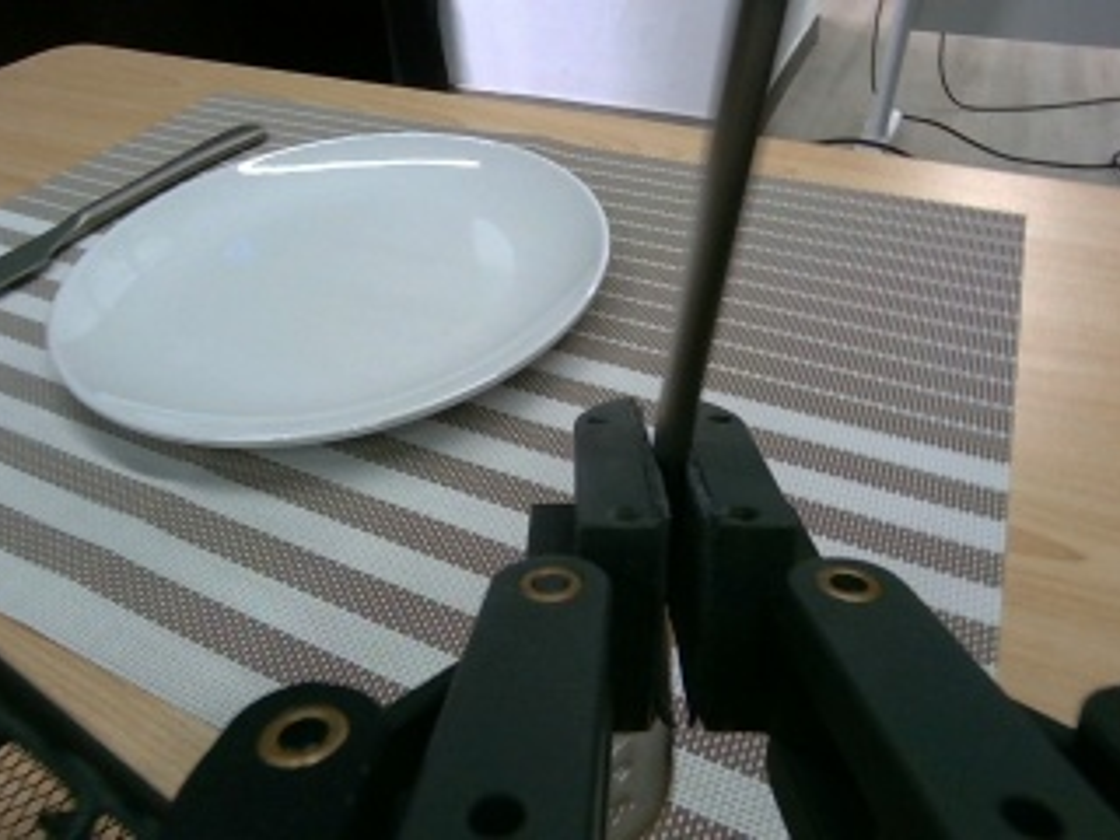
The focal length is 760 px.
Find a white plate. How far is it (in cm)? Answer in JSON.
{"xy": [344, 281], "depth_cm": 29.2}
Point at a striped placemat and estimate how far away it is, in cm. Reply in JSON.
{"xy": [239, 572], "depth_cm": 20.2}
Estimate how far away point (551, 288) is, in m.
0.270
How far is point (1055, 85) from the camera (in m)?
1.844
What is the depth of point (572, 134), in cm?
38.3
